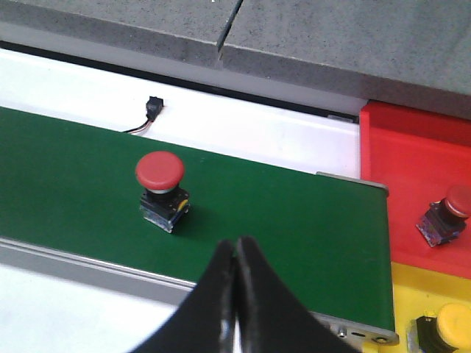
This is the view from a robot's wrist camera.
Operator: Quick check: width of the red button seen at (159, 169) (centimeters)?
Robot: roughly 3.8 centimeters
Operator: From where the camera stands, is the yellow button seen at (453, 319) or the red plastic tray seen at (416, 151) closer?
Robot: the yellow button
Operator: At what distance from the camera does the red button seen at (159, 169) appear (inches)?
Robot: Estimated at 11.5 inches.
